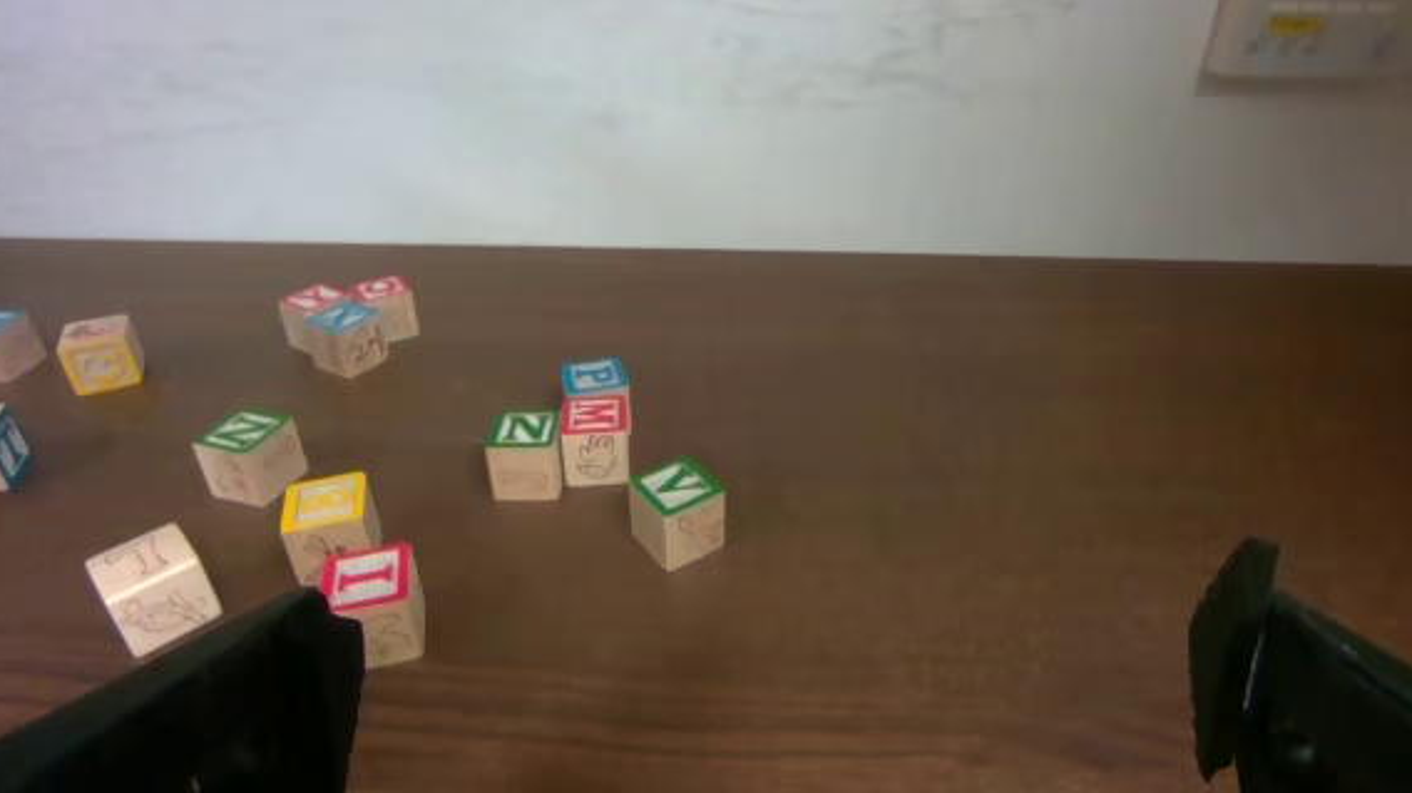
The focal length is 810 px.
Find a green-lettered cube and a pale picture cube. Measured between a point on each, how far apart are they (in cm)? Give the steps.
Green-lettered cube: at (523, 443), depth ≈ 36.1 cm
Pale picture cube: at (247, 453), depth ≈ 35.1 cm
Gap in the image plane ≈ 11.9 cm
Depth gap = 36.1 - 35.1 = 1.0 cm
Distance = √(gap in the image plane² + depth gap²) = √(11.9² + 1.0²) = 11.9 cm
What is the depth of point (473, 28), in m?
0.55
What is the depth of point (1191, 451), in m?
0.42
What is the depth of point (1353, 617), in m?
0.32
